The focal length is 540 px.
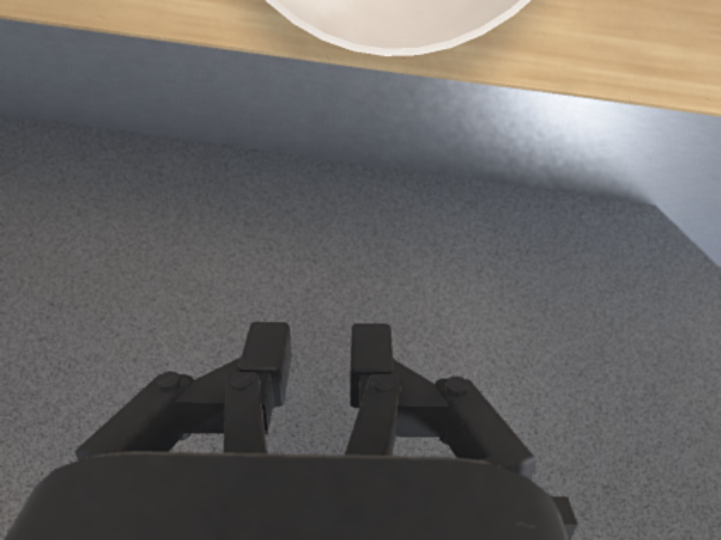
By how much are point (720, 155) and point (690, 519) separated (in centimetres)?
89.8

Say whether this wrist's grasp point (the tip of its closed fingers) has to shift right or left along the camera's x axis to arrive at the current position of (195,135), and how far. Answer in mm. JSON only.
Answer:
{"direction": "left", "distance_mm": 349}

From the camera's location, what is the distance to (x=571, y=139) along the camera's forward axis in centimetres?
110.3

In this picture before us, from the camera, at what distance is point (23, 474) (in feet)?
1.391

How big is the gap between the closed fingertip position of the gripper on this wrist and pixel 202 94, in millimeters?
1104

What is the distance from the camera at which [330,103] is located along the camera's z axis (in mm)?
1105

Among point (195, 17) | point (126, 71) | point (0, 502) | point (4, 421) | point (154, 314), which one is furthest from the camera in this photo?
point (126, 71)

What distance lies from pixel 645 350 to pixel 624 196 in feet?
1.916

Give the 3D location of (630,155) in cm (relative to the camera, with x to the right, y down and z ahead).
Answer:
(55.8, -23.8, 110.9)

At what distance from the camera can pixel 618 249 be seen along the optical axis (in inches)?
36.68

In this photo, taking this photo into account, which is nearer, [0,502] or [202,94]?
[0,502]

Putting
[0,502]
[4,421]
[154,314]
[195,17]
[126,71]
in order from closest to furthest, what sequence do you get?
1. [195,17]
2. [0,502]
3. [4,421]
4. [154,314]
5. [126,71]

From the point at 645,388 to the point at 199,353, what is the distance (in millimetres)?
499

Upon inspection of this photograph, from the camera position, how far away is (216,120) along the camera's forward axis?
1141 millimetres

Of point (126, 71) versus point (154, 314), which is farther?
point (126, 71)

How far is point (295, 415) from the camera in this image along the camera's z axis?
1.678 feet

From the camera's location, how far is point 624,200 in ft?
3.795

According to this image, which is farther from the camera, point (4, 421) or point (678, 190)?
point (678, 190)

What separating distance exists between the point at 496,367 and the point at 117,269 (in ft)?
1.608

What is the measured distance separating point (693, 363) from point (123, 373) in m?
0.661

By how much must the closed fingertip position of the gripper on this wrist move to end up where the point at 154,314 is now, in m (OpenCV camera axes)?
(-0.230, 0.034, 0.489)

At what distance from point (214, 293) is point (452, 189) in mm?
596

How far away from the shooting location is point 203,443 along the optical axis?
1.543 ft

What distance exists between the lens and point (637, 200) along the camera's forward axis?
3.788ft

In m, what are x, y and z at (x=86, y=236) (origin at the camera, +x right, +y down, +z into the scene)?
(-0.387, -0.047, 0.757)

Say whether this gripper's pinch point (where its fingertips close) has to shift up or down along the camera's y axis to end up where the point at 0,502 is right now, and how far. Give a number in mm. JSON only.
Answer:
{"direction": "down", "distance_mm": 157}

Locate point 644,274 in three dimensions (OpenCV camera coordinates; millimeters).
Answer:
(454, 8, 858)
